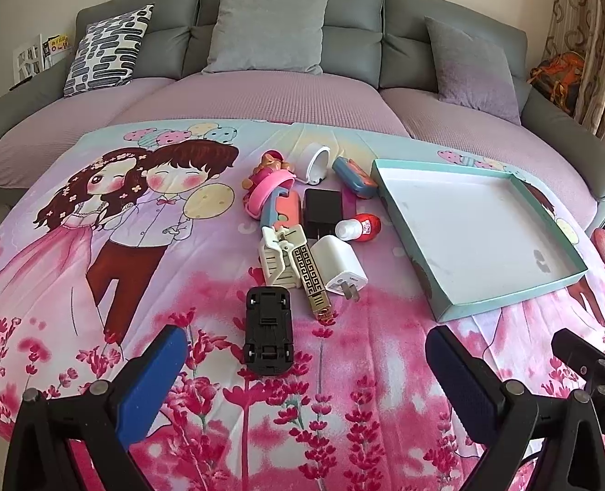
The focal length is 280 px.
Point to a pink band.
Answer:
(267,189)

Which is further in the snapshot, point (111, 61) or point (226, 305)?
point (111, 61)

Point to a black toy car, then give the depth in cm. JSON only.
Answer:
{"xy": [269, 331], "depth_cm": 19.4}

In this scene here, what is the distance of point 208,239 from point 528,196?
498 millimetres

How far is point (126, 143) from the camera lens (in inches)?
16.08

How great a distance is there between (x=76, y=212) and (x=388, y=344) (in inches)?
15.92

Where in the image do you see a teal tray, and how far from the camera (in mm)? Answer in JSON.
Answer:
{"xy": [512, 294], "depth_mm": 218}

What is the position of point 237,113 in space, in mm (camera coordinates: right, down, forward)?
(-141, -286, 549)

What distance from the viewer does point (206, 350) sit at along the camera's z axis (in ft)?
0.647

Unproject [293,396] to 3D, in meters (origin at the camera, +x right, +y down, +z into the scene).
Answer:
(-0.006, 0.106, 0.179)

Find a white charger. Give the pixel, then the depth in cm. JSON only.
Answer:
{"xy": [343, 270], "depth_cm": 22.5}

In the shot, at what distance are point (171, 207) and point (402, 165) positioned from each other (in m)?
0.312

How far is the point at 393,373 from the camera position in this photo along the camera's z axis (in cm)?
19.2

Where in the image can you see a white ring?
(316, 162)

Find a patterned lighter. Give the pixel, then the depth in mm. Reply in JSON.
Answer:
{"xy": [313, 283], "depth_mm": 233}

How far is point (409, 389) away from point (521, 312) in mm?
176

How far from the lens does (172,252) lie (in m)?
0.263

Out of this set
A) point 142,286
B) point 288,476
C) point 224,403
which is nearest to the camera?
point 288,476

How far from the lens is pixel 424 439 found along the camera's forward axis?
153mm

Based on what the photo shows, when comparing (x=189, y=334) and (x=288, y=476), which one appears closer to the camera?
(x=288, y=476)

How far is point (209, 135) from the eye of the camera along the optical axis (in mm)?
441

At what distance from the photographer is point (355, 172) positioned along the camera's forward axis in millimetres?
343

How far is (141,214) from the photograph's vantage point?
30.0cm
